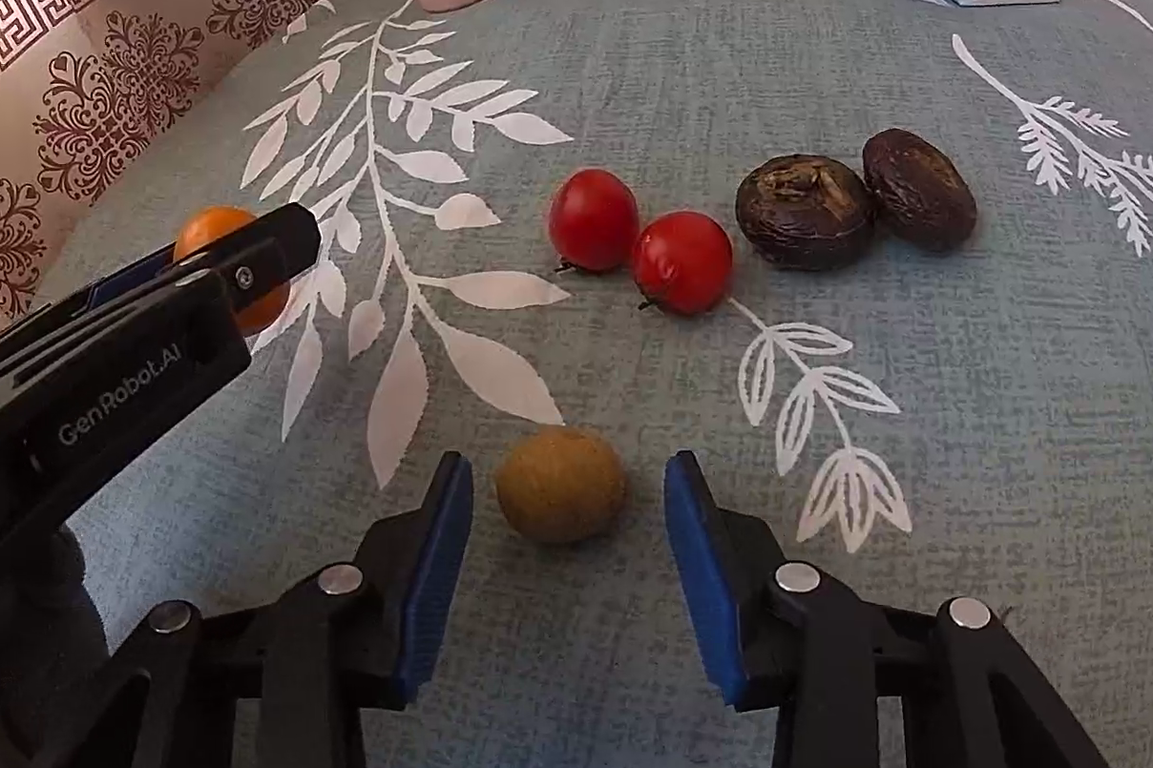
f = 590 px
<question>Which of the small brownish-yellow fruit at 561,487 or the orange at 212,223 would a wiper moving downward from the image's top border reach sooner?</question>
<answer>the orange</answer>
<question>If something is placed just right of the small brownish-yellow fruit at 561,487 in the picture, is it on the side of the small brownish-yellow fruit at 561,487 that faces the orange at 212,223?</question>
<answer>no</answer>
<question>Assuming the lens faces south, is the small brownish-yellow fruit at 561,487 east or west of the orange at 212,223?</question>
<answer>west</answer>
